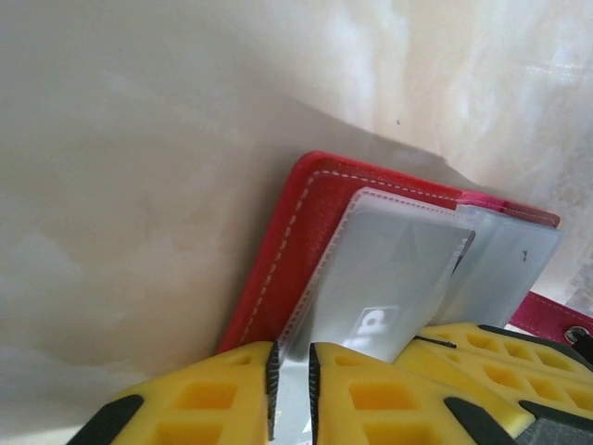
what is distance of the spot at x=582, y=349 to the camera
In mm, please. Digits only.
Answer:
157
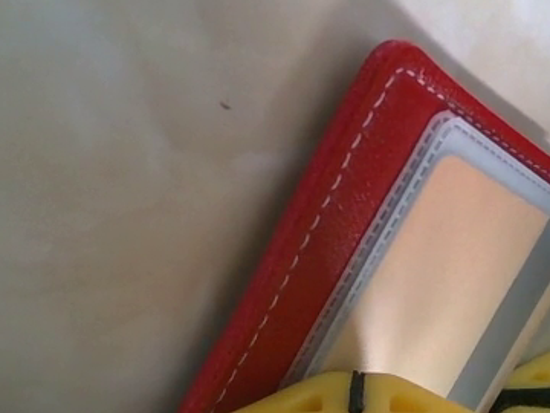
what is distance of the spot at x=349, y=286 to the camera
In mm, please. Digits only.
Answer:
85
